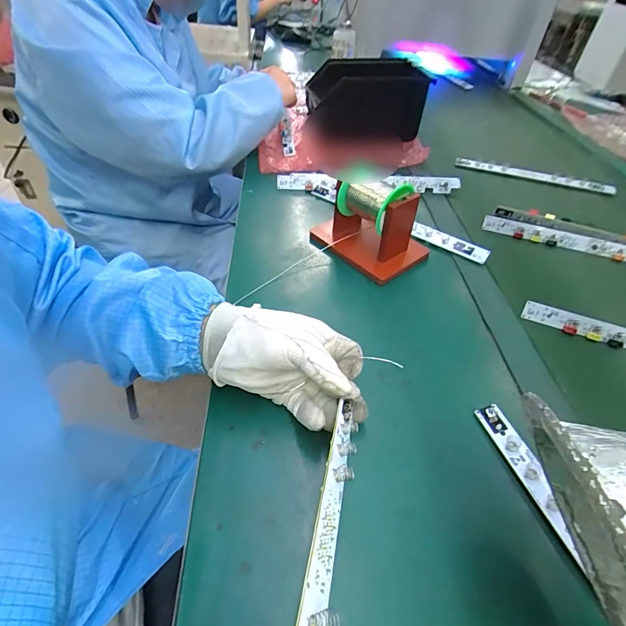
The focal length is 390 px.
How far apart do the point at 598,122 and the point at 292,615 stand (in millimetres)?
1275

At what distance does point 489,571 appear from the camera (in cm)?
27.7

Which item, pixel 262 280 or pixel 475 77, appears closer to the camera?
pixel 262 280

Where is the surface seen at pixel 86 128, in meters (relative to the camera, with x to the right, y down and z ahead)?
(-0.367, -0.299, 0.632)

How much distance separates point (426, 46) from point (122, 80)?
1012 millimetres

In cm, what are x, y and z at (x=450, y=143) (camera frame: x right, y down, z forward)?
(40.4, -49.7, 114.9)

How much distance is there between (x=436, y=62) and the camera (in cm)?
130.8

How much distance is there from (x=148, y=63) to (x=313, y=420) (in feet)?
2.059

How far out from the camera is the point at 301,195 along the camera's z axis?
647mm

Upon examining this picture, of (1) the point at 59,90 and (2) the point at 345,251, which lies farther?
(1) the point at 59,90

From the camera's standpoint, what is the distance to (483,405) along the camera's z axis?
36.4cm

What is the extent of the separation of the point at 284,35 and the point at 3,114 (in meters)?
1.072

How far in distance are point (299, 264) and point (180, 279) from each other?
20.0 cm

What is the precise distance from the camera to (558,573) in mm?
276

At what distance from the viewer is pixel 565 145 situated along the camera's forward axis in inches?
37.56

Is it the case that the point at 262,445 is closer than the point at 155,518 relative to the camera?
Yes

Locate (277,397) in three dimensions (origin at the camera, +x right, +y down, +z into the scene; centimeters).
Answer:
(-3.2, 7.5, 34.9)

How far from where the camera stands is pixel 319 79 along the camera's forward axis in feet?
2.737

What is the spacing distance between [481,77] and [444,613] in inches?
59.51

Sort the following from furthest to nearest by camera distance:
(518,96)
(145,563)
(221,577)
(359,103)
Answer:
(518,96), (359,103), (145,563), (221,577)

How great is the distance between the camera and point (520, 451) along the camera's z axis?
1.074ft

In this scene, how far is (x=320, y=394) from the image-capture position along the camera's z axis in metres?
0.340

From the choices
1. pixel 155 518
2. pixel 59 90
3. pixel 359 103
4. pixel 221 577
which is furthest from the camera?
pixel 359 103
